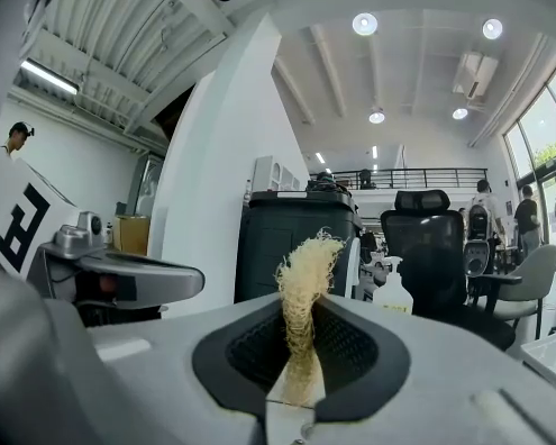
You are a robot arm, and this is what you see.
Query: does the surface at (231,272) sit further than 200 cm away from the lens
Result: no
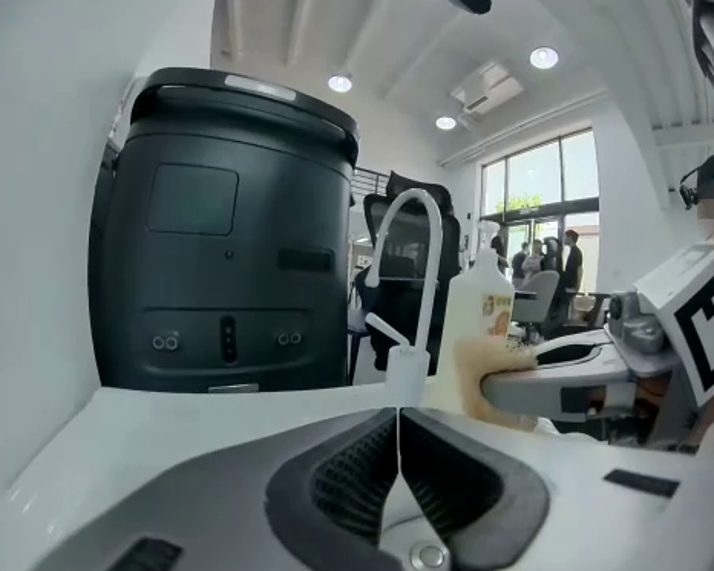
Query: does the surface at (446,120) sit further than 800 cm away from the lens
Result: no
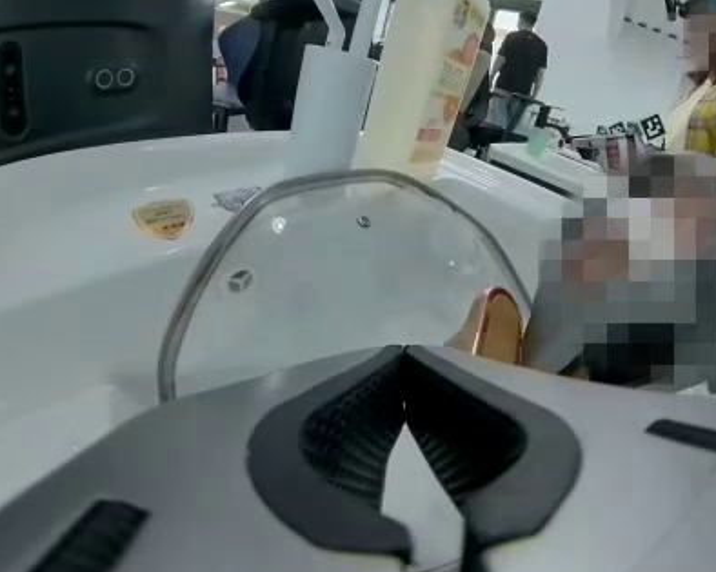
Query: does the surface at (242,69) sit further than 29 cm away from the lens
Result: yes
